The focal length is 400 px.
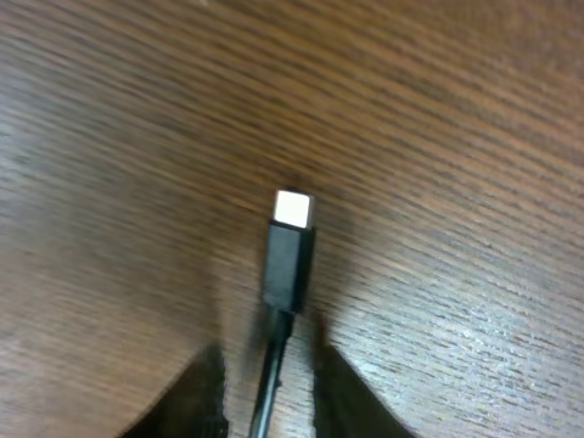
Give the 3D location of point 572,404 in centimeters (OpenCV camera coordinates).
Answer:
(7.3, 4.8, 10.5)

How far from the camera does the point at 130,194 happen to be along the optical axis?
0.09m

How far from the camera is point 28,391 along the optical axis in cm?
10.7

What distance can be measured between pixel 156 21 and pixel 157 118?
18mm

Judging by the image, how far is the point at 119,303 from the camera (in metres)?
0.10

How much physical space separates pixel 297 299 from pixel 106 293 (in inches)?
1.87

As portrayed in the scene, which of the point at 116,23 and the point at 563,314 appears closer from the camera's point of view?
the point at 116,23

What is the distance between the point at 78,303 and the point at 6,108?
48 millimetres

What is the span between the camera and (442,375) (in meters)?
0.10

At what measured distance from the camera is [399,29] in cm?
7.5

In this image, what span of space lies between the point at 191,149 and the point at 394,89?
43 millimetres

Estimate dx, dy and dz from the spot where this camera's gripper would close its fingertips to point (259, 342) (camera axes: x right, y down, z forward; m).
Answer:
(-0.004, -0.003, 0.005)

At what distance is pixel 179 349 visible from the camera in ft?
0.33

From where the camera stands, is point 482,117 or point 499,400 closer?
point 482,117

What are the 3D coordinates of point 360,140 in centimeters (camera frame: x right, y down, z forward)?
(1.4, -1.6, 8.2)

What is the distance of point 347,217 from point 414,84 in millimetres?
30

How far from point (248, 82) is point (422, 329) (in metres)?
0.07

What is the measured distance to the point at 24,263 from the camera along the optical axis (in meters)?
0.09

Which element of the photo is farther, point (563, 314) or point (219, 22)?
point (563, 314)

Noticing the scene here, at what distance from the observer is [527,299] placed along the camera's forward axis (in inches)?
3.73

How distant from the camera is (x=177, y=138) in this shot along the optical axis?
8.2 centimetres

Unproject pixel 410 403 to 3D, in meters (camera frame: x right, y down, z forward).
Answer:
(0.031, 0.049, 0.106)

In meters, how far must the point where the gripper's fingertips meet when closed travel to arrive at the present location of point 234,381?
0.02

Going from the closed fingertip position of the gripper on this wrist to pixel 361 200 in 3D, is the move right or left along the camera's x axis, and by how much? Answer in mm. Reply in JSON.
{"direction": "right", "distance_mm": 20}
